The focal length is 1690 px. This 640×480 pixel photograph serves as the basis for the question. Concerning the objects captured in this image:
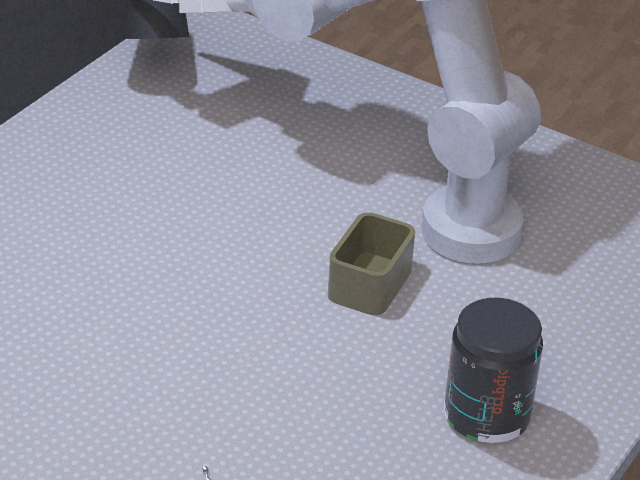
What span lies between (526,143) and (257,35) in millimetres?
398

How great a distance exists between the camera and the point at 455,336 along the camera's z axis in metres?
1.600

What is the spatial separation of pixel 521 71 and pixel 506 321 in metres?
2.042

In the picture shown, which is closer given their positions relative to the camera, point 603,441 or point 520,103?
point 603,441

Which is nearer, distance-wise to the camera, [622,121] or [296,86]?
[296,86]

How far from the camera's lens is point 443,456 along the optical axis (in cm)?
162.0

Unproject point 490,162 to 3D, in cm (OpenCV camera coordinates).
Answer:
(17.7, -8.0, 175.6)

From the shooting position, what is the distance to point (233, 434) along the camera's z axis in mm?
1632

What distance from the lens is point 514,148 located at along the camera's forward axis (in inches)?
70.40

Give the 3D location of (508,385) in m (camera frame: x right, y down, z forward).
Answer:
(0.176, 0.136, 1.583)

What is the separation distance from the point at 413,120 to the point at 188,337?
0.477m

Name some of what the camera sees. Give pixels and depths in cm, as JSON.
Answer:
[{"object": "jar", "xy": [493, 370], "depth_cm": 157.0}]

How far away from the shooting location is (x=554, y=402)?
1.685m

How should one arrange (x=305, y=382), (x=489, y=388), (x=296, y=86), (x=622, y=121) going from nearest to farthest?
(x=489, y=388) → (x=305, y=382) → (x=296, y=86) → (x=622, y=121)

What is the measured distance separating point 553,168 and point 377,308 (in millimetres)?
348

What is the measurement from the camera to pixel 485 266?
184.8 centimetres

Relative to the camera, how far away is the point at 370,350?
5.688ft

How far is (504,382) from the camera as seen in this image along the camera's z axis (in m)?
1.580
